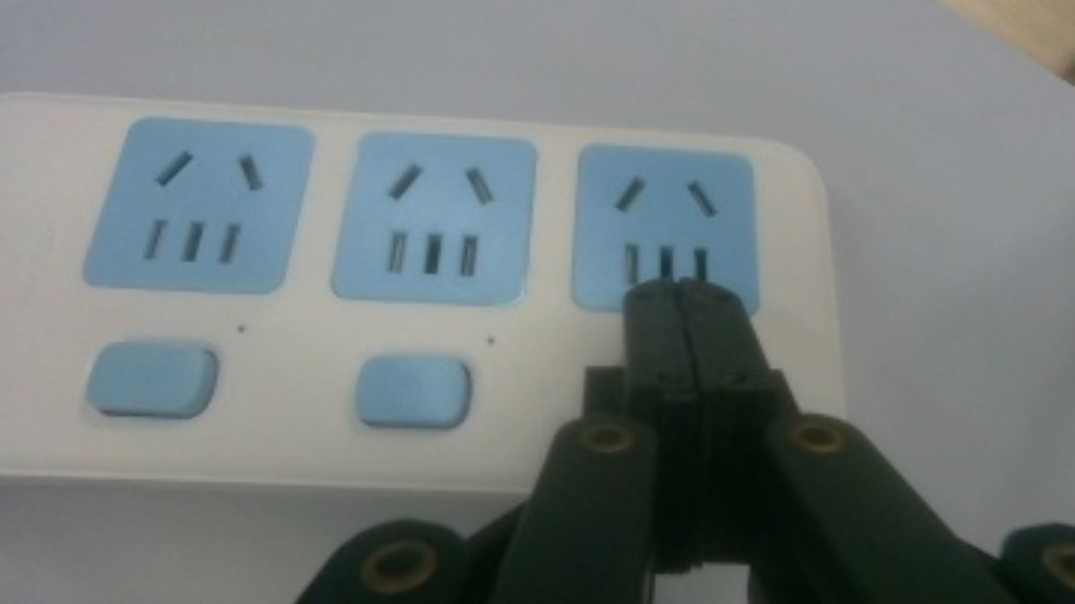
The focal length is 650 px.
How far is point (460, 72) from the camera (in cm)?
16.7
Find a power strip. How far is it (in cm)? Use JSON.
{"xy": [305, 290], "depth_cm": 11.2}
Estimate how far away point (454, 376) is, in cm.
10.8
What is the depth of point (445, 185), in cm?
12.1
